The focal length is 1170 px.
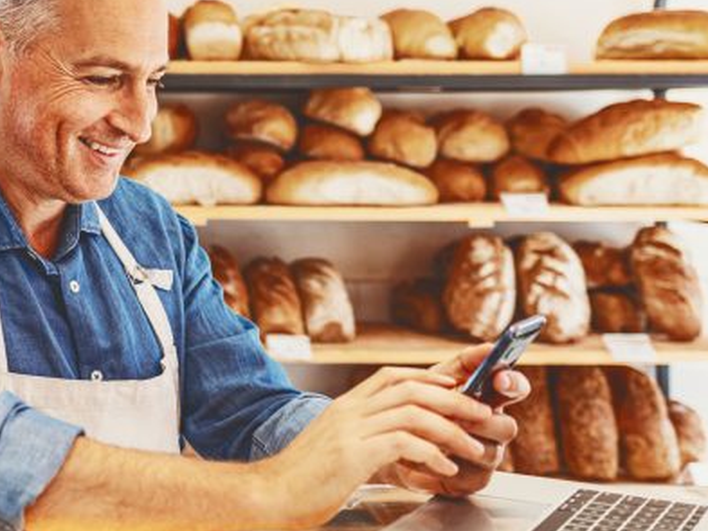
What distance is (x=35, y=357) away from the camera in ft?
5.08

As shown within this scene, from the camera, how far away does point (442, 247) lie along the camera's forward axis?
11.6ft

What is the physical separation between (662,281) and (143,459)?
2369 millimetres

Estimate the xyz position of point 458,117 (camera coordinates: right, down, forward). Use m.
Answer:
(0.29, -0.42, 3.32)

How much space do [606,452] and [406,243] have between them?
846 millimetres

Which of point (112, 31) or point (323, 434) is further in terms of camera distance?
point (112, 31)

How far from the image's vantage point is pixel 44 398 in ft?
5.02

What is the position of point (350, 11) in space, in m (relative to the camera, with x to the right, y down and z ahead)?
(-0.01, -0.74, 3.42)

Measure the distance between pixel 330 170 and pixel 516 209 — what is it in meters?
0.50

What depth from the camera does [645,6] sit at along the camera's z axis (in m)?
3.50

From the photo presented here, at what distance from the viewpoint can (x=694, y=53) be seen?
3.11 metres

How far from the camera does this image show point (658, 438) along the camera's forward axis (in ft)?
10.5

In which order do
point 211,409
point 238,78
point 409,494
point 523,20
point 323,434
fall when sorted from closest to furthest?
point 323,434, point 409,494, point 211,409, point 238,78, point 523,20

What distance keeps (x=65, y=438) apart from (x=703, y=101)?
9.34 feet

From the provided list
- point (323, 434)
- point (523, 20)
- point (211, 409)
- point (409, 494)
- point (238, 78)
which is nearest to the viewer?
point (323, 434)

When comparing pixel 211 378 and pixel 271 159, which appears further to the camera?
pixel 271 159

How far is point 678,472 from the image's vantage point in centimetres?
326

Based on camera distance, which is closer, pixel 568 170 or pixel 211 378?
pixel 211 378

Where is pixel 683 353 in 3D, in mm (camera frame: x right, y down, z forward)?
(869, 233, 3153)

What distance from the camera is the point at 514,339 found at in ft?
3.94

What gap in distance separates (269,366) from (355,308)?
1.78 metres

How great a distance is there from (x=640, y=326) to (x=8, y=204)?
2.21 m

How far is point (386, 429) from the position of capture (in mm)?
1152
